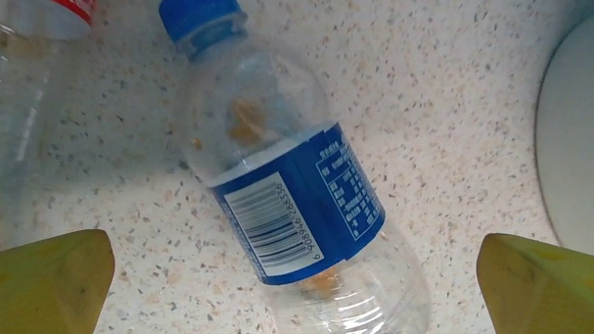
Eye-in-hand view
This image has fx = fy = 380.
On a centred gripper, which side is a bumper pad against the blue cap at (203, 0) least needed, right or left?
A: left
B: right
Answer:
B
Putting the blue cap at (203, 0) and the blue-labelled bottle at (340, 272) in a lunchbox without changing their sideways order in the image, on which side does the blue-labelled bottle at (340, 272) end up: right or left?
A: right
B: left
Answer:
A
